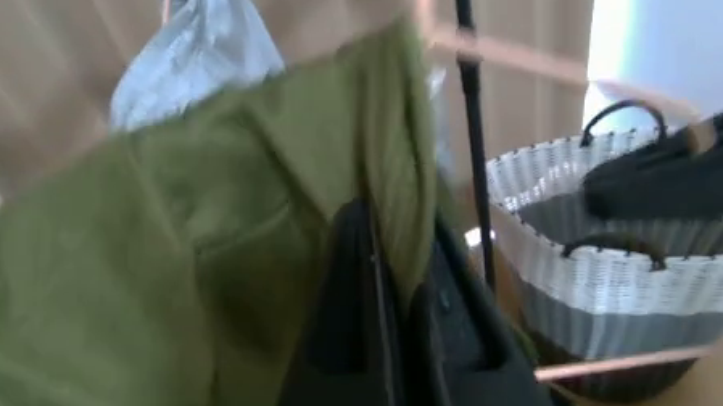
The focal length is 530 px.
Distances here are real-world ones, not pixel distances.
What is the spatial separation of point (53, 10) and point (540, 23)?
946 mm

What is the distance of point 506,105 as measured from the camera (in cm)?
126.5

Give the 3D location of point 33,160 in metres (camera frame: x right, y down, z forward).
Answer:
(-0.437, -0.057, 0.690)

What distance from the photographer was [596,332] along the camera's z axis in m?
0.94

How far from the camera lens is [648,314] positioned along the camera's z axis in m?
0.87

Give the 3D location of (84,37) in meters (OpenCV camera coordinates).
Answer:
(-0.354, -0.210, 0.674)

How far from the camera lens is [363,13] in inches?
37.43

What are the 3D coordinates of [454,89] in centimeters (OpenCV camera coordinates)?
(19.7, -23.9, 114.2)

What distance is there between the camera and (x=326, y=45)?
0.94 m

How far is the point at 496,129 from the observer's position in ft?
4.24

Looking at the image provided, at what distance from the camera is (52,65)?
666mm

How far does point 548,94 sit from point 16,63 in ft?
3.66

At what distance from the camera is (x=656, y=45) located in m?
1.27

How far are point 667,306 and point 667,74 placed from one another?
0.70m

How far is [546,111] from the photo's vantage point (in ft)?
4.44
